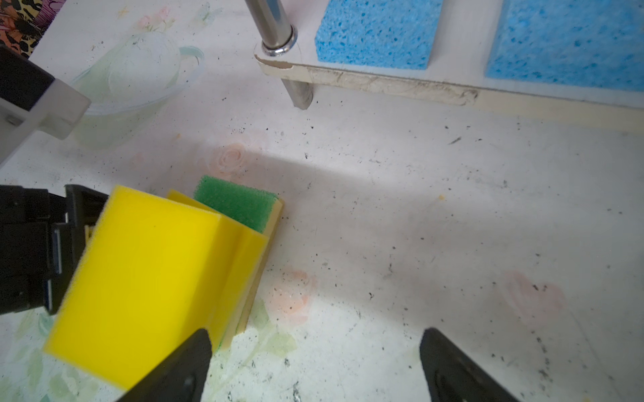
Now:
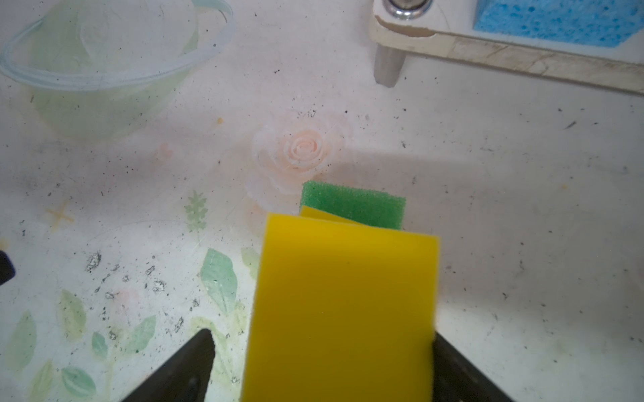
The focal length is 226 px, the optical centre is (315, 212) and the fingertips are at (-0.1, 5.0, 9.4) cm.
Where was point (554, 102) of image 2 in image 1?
[443, 120]
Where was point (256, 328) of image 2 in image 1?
[86, 268]
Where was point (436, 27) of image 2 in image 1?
[293, 61]
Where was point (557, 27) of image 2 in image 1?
[370, 56]
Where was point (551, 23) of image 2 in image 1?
[363, 53]
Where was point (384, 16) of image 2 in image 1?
[260, 54]
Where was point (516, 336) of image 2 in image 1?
[375, 336]
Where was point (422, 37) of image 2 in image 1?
[287, 68]
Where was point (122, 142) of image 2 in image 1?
[115, 151]
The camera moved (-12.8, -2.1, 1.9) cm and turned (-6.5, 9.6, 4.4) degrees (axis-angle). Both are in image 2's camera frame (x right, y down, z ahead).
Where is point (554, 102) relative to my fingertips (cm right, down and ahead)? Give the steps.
Same point in image 1: (443, 120)
Lens distortion: small
Without the rotation = (443, 120) rotated by (6.5, -9.6, -4.4) degrees = (394, 89)
Shift in x = 394 - 554 = -160 px
Pixels from centre = 394 - 315 = 79 px
Depth = (focal length · move right - pixels from centre · move ahead) / shift = (226 · (-12.8) - 79 · 1.9) / (-160) = (-2892.8 - 150.1) / (-160) = -3042.9 / (-160) = 19.0 cm
Right of the camera ≈ 20.1 cm
Down from the camera ≈ -8.8 cm
From the fingertips = (right, down, depth) - fingertips = (20.1, -8.8, 19.0) - (-0.1, 5.0, 9.4) = (20.2, -13.8, 9.6) cm
Between the fingers? no
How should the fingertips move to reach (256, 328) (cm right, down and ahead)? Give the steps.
Same point in image 1: (86, 268)
Lens distortion: small
Without the rotation = (86, 268) rotated by (6.5, -9.6, -4.4) degrees = (7, 272)
Shift in x = 7 - 256 = -249 px
Pixels from centre = 7 - 315 = -308 px
Depth = (focal length · move right - pixels from centre · move ahead) / shift = (226 · (-12.8) - (-308) · 1.9) / (-249) = (-2892.8 - (-585.2)) / (-249) = -2307.6 / (-249) = 9.3 cm
Right of the camera ≈ -2.4 cm
Down from the camera ≈ 4.4 cm
From the fingertips = (right, down, depth) - fingertips = (-2.4, 4.4, 9.3) - (-0.1, 5.0, 9.4) = (-2.3, -0.6, -0.1) cm
Between the fingers? maybe
